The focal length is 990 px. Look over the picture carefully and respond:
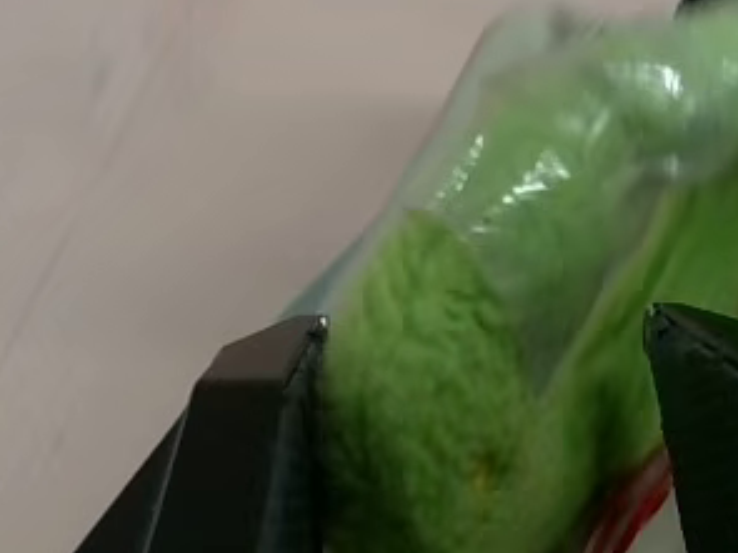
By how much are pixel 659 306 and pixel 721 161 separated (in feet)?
0.057

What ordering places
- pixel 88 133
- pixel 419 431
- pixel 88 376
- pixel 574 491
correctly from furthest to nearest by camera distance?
pixel 88 133 > pixel 88 376 > pixel 574 491 > pixel 419 431

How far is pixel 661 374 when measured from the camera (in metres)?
0.089

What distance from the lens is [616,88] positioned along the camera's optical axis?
0.091 m

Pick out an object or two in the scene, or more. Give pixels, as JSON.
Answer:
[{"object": "green plush keychain", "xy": [604, 316]}]

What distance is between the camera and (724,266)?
118 mm

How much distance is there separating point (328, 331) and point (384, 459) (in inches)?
0.49

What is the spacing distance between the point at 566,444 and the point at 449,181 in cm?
3.5

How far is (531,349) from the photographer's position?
8.7 cm

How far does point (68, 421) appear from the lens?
0.353 metres

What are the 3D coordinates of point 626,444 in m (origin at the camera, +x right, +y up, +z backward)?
(0.031, -0.020, -0.118)

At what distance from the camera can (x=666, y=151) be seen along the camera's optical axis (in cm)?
9.2

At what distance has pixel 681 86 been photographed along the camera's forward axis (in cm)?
9.2

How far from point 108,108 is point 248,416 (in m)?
0.438

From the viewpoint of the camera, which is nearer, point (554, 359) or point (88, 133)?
point (554, 359)

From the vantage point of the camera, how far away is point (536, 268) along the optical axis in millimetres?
85

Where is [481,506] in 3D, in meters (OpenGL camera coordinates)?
(0.010, -0.020, -0.088)
